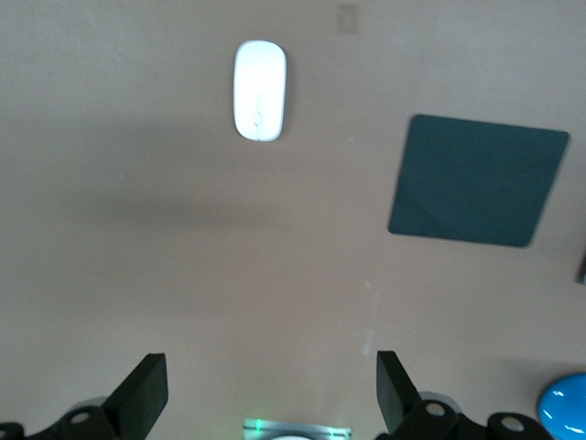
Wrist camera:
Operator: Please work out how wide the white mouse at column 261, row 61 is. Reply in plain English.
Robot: The width across the white mouse at column 261, row 61 works out to 6.1 cm.
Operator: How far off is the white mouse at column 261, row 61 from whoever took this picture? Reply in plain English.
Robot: The white mouse at column 261, row 61 has a depth from the camera of 41.4 cm.
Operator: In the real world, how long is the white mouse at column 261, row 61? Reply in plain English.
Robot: The longest measurement of the white mouse at column 261, row 61 is around 11.4 cm.
